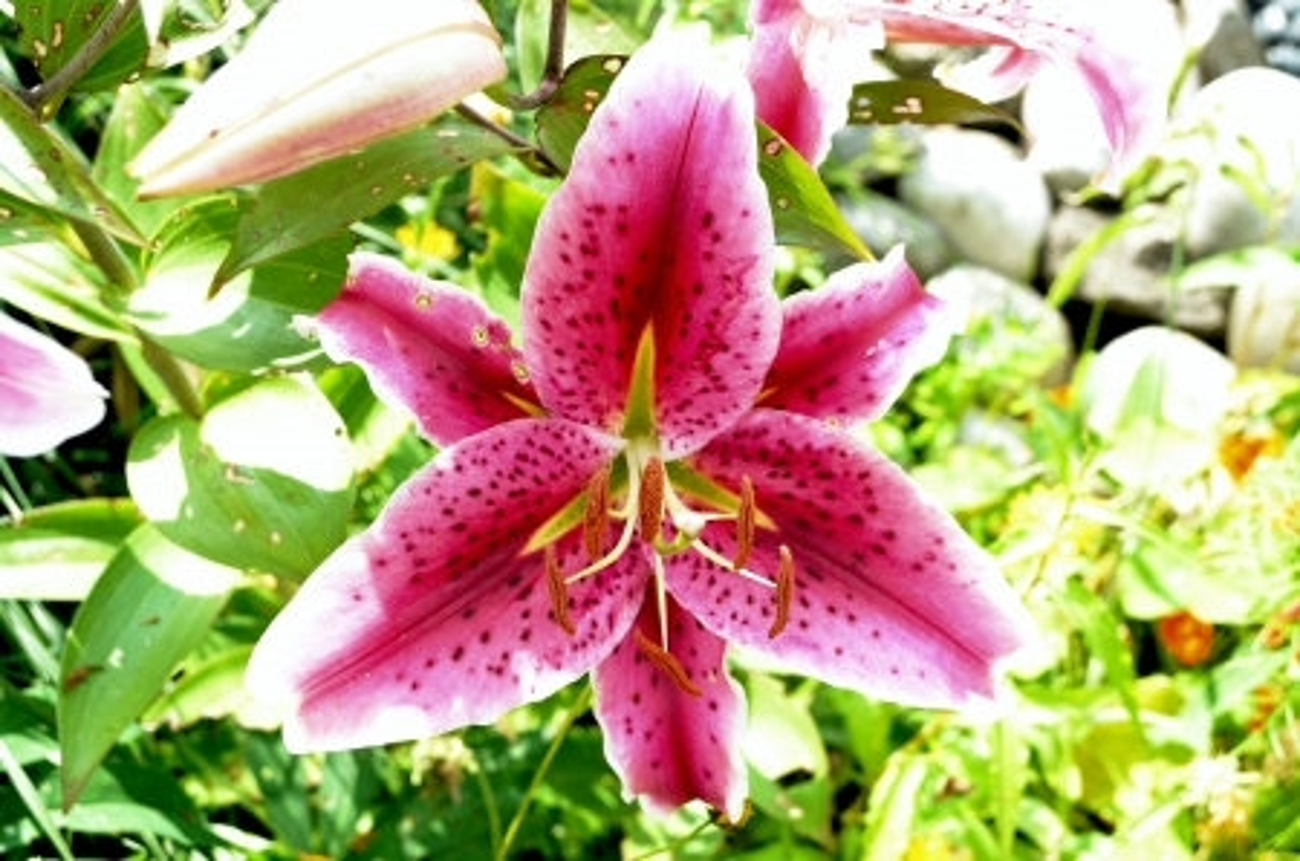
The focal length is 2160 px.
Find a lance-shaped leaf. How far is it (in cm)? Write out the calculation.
Pixel: (353, 189)
Edges: (218, 273), (486, 131)
Size in pixels = sqrt((486 - 218)**2 + (273 - 131)**2) = 303 px
Actual size ~ 6.8 cm
Depth = focal length * actual size / size in pixels = 2160 * 6.8 / 303 = 48.5 cm
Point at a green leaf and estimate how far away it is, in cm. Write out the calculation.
Pixel: (775, 163)
Edges: (556, 93), (871, 252)
Size in pixels = sqrt((871 - 556)**2 + (252 - 93)**2) = 353 px
Actual size ~ 8.1 cm
Depth = focal length * actual size / size in pixels = 2160 * 8.1 / 353 = 49.6 cm
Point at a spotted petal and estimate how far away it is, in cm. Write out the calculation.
Pixel: (657, 255)
Edges: (616, 431), (680, 47)
Size in pixels = sqrt((680 - 616)**2 + (431 - 47)**2) = 389 px
Actual size ~ 8.4 cm
Depth = focal length * actual size / size in pixels = 2160 * 8.4 / 389 = 46.6 cm
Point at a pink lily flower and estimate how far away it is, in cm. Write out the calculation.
Pixel: (642, 478)
Edges: (296, 749), (897, 252)
Size in pixels = sqrt((897 - 296)**2 + (749 - 252)**2) = 780 px
Actual size ~ 18.0 cm
Depth = focal length * actual size / size in pixels = 2160 * 18.0 / 780 = 49.8 cm
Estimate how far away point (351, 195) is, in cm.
48.2
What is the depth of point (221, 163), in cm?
38.7
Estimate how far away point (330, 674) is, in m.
0.469
